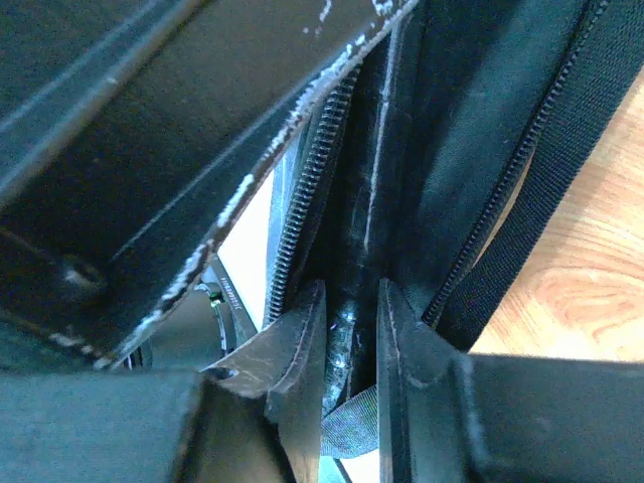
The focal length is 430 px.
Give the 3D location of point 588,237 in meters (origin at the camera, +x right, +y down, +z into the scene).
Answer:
(0.073, -0.001, 0.113)

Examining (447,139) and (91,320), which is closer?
(91,320)

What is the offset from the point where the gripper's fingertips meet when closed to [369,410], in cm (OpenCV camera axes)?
(1.3, 4.2, 0.2)

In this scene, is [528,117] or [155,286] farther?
[528,117]

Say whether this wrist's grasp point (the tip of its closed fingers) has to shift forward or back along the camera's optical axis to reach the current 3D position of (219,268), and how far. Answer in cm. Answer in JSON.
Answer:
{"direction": "forward", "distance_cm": 20.7}

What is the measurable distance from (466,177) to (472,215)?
0.47 inches

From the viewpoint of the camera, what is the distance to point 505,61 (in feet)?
0.385

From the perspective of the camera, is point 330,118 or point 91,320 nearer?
point 91,320

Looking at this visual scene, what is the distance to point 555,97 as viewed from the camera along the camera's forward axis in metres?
0.110

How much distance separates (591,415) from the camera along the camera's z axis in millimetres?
30

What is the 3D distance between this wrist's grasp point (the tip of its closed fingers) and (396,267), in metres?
0.023

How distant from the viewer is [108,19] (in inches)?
2.17

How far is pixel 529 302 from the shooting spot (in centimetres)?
13.0

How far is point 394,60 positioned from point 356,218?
47 mm

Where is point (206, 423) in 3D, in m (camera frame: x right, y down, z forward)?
(-0.010, 0.017, 0.040)

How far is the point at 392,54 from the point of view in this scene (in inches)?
4.72

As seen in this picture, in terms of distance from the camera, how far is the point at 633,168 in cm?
10.1

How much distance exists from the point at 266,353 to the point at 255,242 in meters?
0.221

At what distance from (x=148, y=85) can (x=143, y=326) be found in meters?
0.033

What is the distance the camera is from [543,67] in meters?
0.111

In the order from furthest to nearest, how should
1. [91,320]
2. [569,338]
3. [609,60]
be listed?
1. [569,338]
2. [609,60]
3. [91,320]

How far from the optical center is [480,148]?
0.127 meters

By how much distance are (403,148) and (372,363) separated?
0.237 ft

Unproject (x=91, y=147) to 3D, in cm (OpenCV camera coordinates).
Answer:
(-3.0, -1.2, 5.8)

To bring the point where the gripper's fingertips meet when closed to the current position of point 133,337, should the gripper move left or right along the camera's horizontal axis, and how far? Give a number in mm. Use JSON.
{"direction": "left", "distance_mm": 31}

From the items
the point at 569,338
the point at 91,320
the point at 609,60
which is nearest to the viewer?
the point at 91,320
